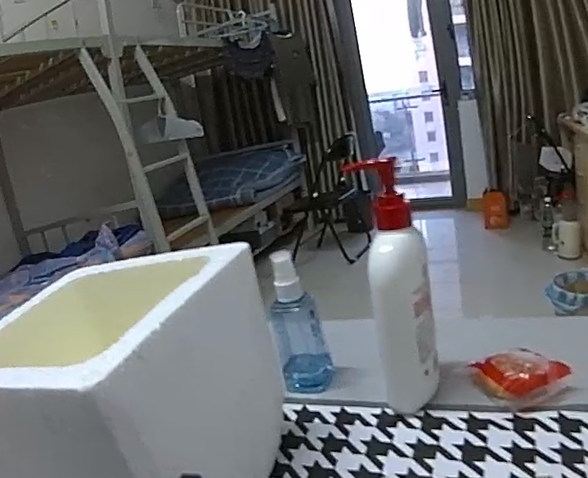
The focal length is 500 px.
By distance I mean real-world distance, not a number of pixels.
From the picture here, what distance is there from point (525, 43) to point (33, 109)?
326.2 centimetres

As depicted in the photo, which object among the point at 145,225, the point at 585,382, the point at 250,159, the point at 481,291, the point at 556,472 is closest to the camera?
the point at 556,472

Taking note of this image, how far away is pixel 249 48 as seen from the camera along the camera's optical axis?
294.8cm

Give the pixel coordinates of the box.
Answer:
[118, 399]

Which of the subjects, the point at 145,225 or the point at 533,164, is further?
the point at 533,164

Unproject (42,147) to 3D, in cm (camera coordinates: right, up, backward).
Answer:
(-152.4, 62.1, -276.4)

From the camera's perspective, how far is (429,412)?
37.1 cm

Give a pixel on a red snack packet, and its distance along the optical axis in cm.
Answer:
[520,370], 35.8 cm

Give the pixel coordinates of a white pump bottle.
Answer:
(402, 308)

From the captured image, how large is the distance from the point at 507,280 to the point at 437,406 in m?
2.209

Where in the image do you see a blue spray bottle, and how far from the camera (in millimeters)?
(299, 325), 430 millimeters

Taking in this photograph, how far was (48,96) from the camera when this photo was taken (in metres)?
2.739

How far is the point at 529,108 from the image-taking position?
10.814 ft

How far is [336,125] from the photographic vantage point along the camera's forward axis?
389.5cm

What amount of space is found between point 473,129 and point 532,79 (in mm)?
620

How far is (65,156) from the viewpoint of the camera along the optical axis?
2926 mm

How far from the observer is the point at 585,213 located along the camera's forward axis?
7.691 ft

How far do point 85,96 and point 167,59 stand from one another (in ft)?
2.351

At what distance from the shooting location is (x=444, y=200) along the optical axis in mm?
3914

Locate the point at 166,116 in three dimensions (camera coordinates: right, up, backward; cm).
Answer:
(-57.2, 56.1, -215.9)

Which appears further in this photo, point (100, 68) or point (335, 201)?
point (335, 201)
